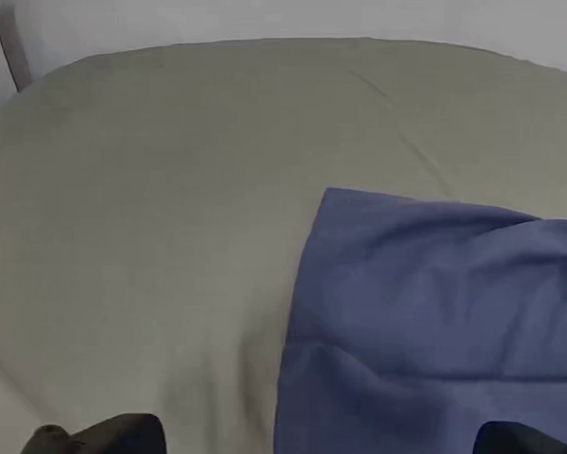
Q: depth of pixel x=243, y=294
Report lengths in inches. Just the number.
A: 8.6
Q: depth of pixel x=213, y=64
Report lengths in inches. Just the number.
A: 23.8
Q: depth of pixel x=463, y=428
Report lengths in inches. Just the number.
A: 5.6
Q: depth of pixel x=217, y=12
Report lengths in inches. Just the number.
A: 31.4
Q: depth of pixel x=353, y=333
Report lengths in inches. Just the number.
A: 7.6
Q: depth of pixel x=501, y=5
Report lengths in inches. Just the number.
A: 26.8
